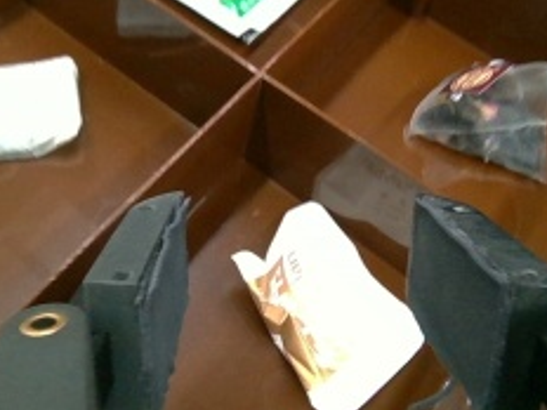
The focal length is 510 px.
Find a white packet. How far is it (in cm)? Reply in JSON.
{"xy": [343, 328], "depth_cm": 16.2}
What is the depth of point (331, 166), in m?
0.167
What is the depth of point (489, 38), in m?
0.232
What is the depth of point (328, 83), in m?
0.214
